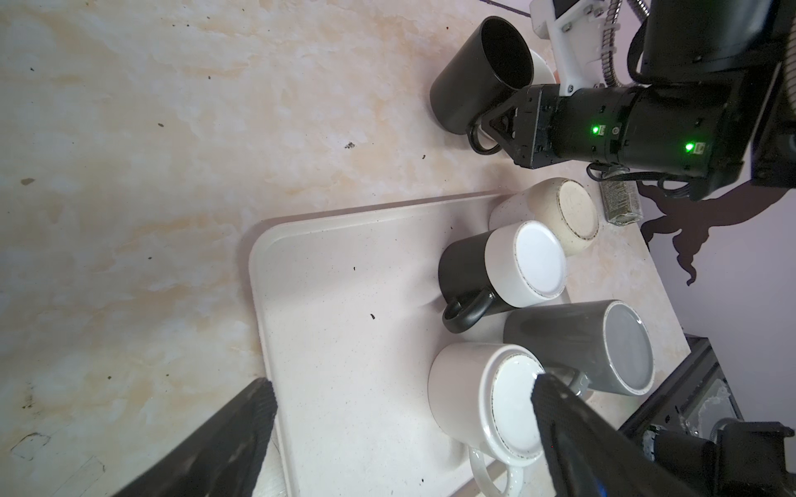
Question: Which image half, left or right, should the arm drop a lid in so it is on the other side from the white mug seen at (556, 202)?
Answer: left

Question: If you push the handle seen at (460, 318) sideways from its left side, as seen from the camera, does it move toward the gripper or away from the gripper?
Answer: away from the gripper

